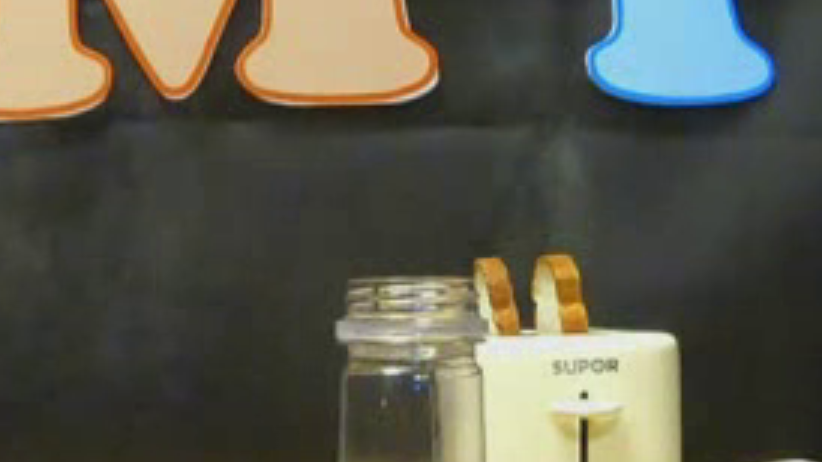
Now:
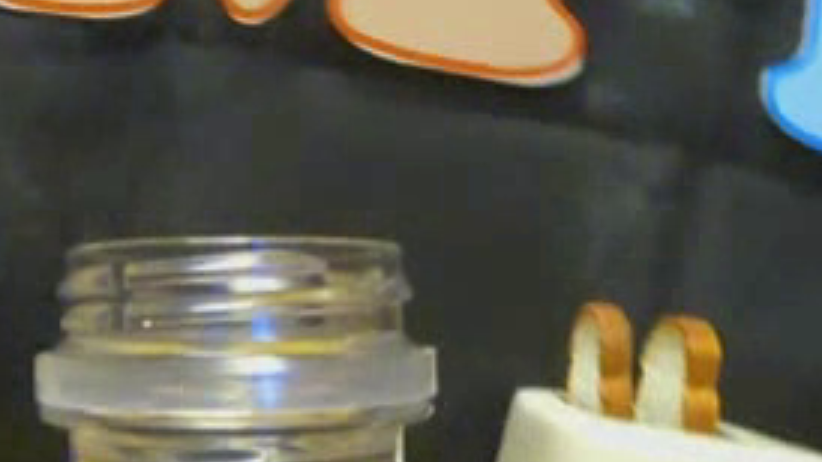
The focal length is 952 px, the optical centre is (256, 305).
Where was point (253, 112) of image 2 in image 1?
[195, 166]
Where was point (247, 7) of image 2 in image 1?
[174, 86]
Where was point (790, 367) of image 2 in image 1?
[659, 279]
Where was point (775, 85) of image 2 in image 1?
[598, 59]
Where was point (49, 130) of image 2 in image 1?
[41, 211]
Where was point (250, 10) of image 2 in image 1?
[176, 88]
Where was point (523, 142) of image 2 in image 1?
[406, 146]
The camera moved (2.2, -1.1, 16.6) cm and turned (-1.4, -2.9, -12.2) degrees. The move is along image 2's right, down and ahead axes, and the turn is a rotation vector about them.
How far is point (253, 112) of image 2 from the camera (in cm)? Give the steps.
In image 1: (195, 166)
Lens distortion: too large to triangulate
Estimated depth ~ 59.8 cm
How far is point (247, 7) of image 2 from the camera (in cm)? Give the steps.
In image 1: (174, 86)
Lens distortion: too large to triangulate
Estimated depth ~ 59.0 cm
